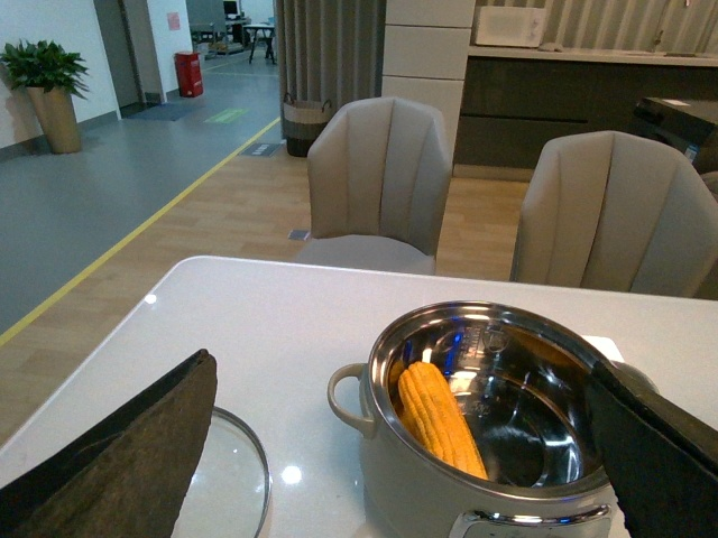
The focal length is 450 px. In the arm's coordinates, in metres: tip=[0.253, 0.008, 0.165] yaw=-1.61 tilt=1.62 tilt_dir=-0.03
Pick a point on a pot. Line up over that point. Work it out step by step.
Pot: at (393, 493)
Spot straight below the gripper: below the picture
Gap right in the picture ≈ 0.028 m
Gap up in the picture ≈ 0.169 m
Picture right, in the arm's axes = (cos(yaw), sin(yaw)) = (cos(-1.61), sin(-1.61)) = (-0.039, -0.999)
Picture up, in the arm's axes = (-sin(yaw), cos(yaw)) = (0.999, -0.039)
Move = gap right × picture right + gap up × picture up = 0.028 × (-0.039, -0.999) + 0.169 × (0.999, -0.039) = (0.168, -0.035) m
Target = tip + move = (0.253, 0.008) + (0.168, -0.035) = (0.421, -0.027) m
Length of the move = √(0.168² + (-0.035)²) = 0.172 m
Lined up to begin with (within 0.02 m)? 0.172 ≥ 0.02, so no
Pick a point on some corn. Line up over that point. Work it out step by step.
Corn: at (440, 418)
Spot straight below the gripper: below the picture
Gap right in the picture ≈ 0.071 m
Gap up in the picture ≈ 0.215 m
Picture right, in the arm's axes = (cos(yaw), sin(yaw)) = (cos(-1.61), sin(-1.61)) = (-0.039, -0.999)
Picture up, in the arm's axes = (-sin(yaw), cos(yaw)) = (0.999, -0.039)
Move = gap right × picture right + gap up × picture up = 0.071 × (-0.039, -0.999) + 0.215 × (0.999, -0.039) = (0.212, -0.079) m
Target = tip + move = (0.253, 0.008) + (0.212, -0.079) = (0.465, -0.071) m
Length of the move = √(0.212² + (-0.079)²) = 0.226 m
Lined up to begin with (within 0.02 m)? 0.226 ≥ 0.02, so no
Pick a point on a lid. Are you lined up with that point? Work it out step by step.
Lid: at (230, 483)
Spot straight below the gripper: below the picture
Gap right in the picture ≈ -0.129 m
Gap up in the picture ≈ 0.224 m
Picture right, in the arm's axes = (cos(yaw), sin(yaw)) = (cos(-1.61), sin(-1.61)) = (-0.039, -0.999)
Picture up, in the arm's axes = (-sin(yaw), cos(yaw)) = (0.999, -0.039)
Move = gap right × picture right + gap up × picture up = -0.129 × (-0.039, -0.999) + 0.224 × (0.999, -0.039) = (0.229, 0.120) m
Target = tip + move = (0.253, 0.008) + (0.229, 0.120) = (0.482, 0.128) m
Length of the move = √(0.229² + 0.120²) = 0.259 m
Lined up (within 0.02 m)? 0.259 ≥ 0.02, so no
